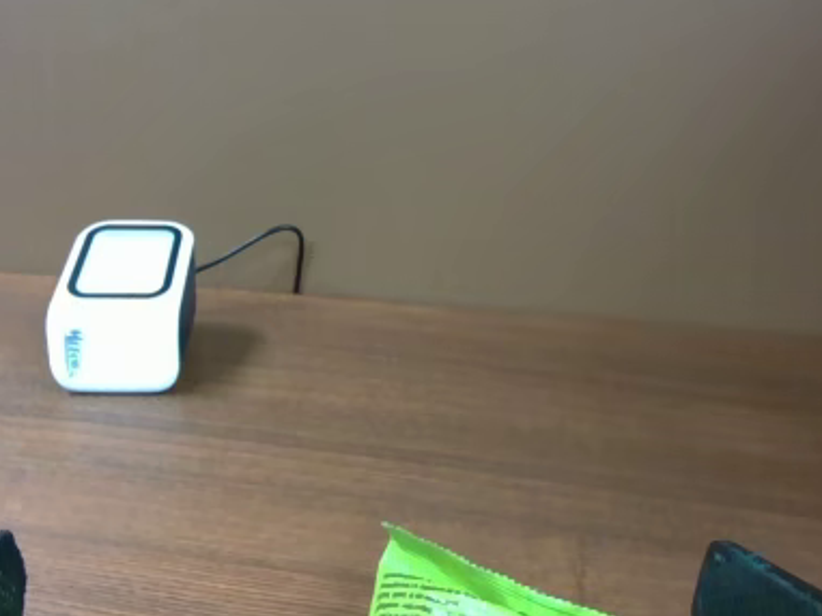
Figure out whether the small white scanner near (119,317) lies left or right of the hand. left
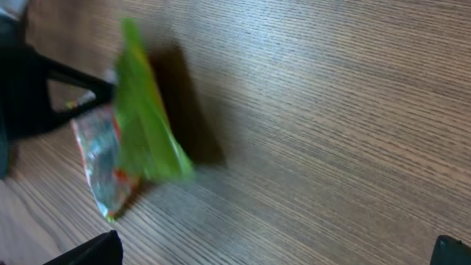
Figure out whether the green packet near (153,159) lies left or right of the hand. left
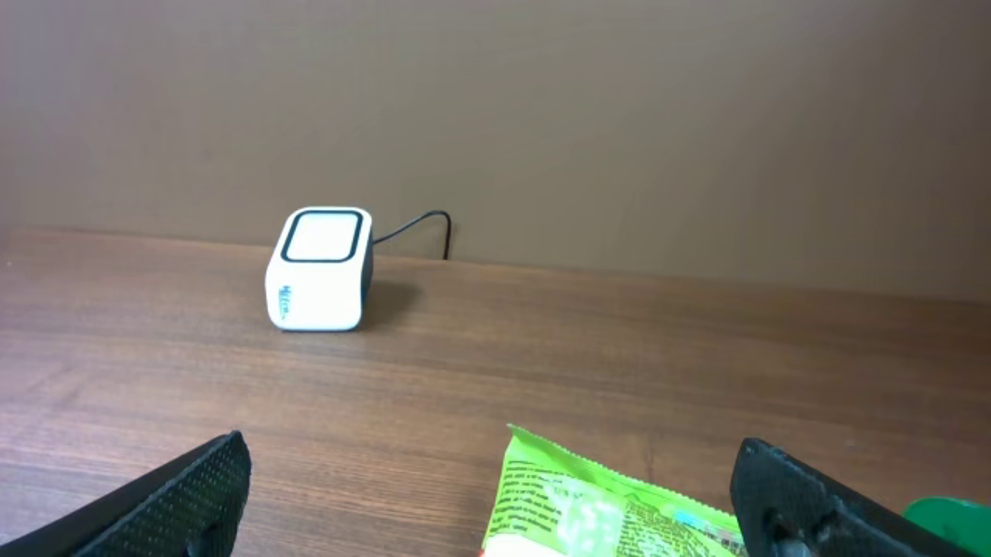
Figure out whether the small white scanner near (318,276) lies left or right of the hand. left
